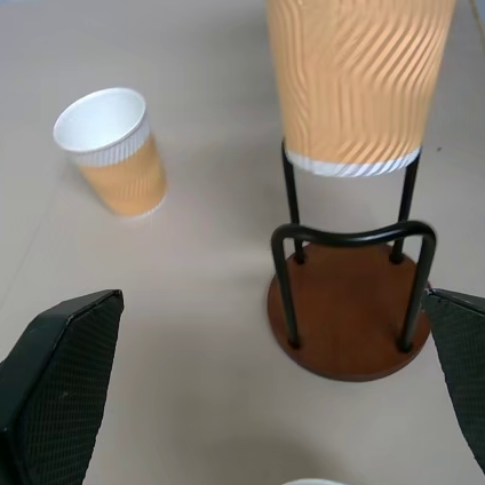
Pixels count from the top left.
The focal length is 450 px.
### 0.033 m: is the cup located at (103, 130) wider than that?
Yes.

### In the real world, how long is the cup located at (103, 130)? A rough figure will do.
Roughly 0.10 m.

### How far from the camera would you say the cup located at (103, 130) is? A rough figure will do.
Roughly 0.36 m.

